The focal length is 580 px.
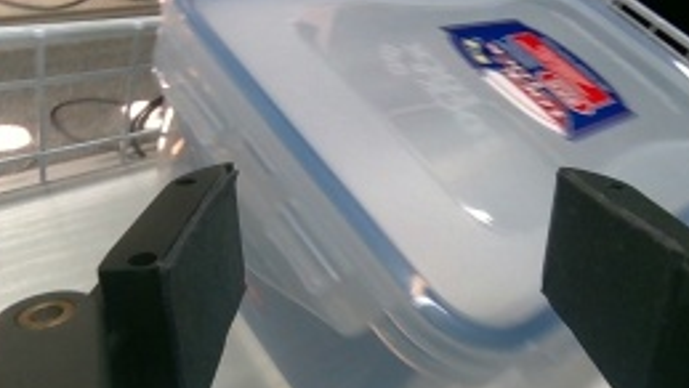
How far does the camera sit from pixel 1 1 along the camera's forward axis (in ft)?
5.031

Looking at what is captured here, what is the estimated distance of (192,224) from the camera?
0.289 feet

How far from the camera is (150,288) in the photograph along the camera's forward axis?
7.5 cm

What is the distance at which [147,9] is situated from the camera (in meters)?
1.736

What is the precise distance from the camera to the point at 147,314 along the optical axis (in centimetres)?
7.6

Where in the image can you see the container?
(418, 155)

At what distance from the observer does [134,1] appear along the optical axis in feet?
5.705

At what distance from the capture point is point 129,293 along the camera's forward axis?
0.249 feet

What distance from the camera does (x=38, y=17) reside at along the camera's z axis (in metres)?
1.545
